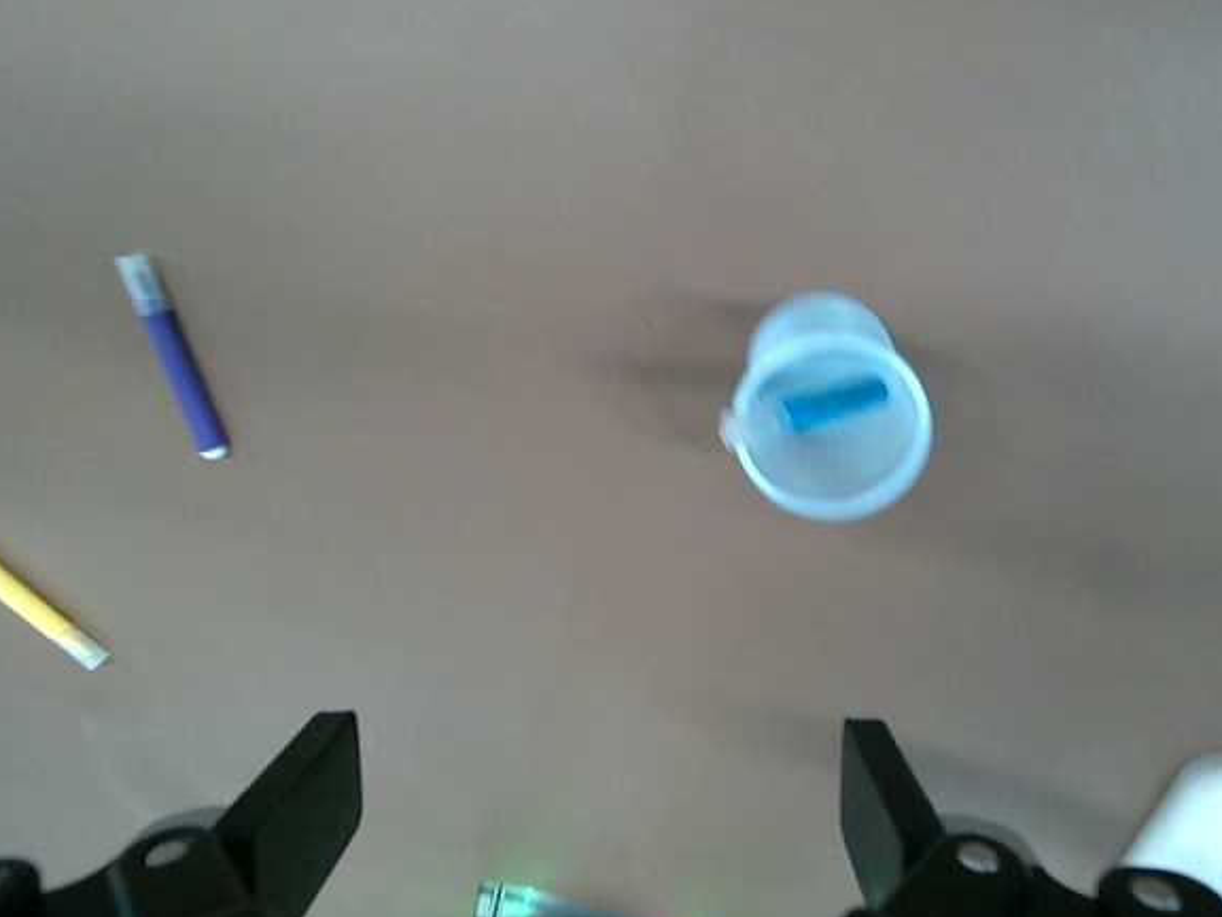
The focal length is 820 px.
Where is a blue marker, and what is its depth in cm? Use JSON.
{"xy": [136, 266], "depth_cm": 48.8}
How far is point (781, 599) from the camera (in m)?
0.53
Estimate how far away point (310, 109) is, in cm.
44.8
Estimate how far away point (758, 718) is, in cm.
56.7
